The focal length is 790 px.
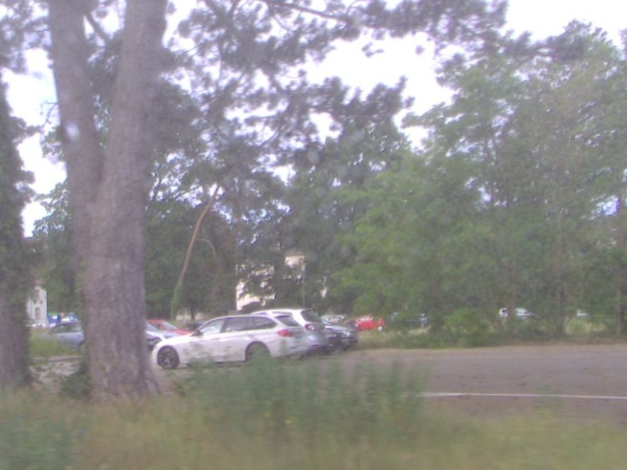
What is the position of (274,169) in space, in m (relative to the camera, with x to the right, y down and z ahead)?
(-0.77, -1.19, 15.24)

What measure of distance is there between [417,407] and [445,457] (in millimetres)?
1064

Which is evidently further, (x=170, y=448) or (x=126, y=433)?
(x=126, y=433)

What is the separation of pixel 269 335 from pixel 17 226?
13.4 meters

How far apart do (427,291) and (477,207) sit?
338 cm

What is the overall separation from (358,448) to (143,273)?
402 cm

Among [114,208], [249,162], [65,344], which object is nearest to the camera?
[114,208]

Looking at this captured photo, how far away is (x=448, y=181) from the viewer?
2660cm

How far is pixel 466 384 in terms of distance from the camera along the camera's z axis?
517 inches

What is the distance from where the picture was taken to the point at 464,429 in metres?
7.53

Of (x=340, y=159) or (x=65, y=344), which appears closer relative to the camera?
(x=340, y=159)

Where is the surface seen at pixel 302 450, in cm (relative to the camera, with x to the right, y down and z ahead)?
(-8, 159, 600)

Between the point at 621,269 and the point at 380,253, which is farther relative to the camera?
the point at 380,253

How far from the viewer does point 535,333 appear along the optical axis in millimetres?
29027

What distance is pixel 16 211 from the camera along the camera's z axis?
28.1 feet

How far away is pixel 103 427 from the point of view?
693 cm

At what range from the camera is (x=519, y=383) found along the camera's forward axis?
13113 mm

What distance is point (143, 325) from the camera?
8980 millimetres

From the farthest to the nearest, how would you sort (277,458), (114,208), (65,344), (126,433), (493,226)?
(65,344)
(493,226)
(114,208)
(126,433)
(277,458)

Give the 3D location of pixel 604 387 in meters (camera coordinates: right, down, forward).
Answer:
(4.11, 2.16, 12.23)

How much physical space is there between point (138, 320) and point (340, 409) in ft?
11.0

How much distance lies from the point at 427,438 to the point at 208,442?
1907mm

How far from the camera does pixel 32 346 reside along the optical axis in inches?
344
